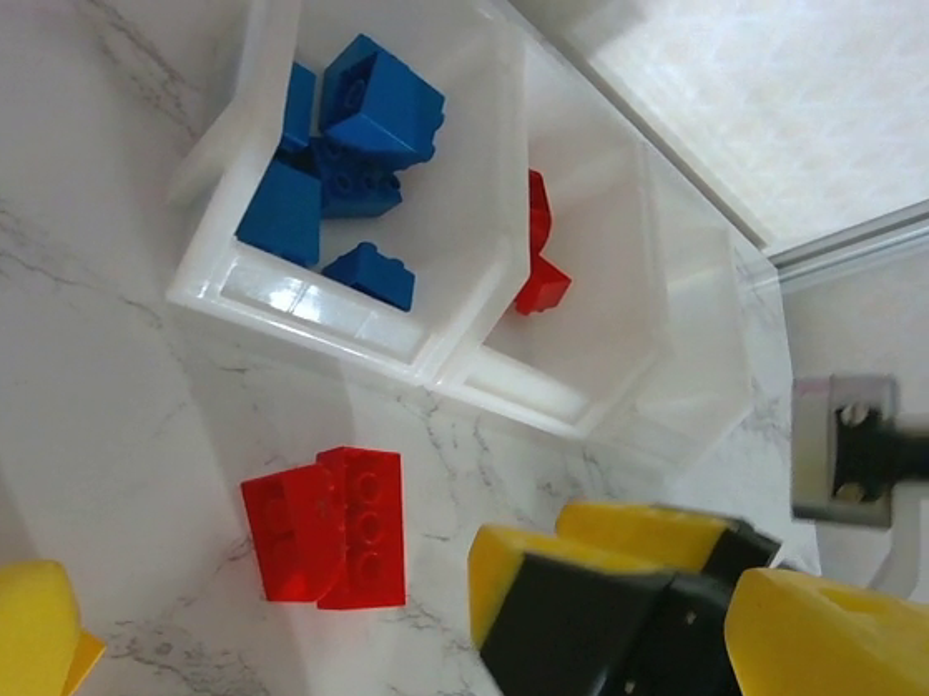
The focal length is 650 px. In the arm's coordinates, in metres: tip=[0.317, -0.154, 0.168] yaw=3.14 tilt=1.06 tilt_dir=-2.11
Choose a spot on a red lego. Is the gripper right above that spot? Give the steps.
Red lego: at (366, 474)
Where the gripper would land: (72, 603)
Error right in the picture ≈ 0.099 m
Error up in the picture ≈ 0.052 m
Picture right, in the arm's axes = (cos(yaw), sin(yaw)) = (cos(3.14), sin(3.14)) = (-1.000, 0.002)
Picture up, in the arm's axes = (-sin(yaw), cos(yaw)) = (-0.002, -1.000)
Move = error right * picture right + error up * picture up = 0.099 * (-1.000, 0.002) + 0.052 * (-0.002, -1.000) = (-0.099, -0.052) m
New position = tip + move = (0.317, -0.154) + (-0.099, -0.052) = (0.218, -0.206) m
Length of the move = sqrt((-0.099)^2 + (-0.052)^2) = 0.112 m
Lined up (within 0.02 m)? 0.112 >= 0.02, so no
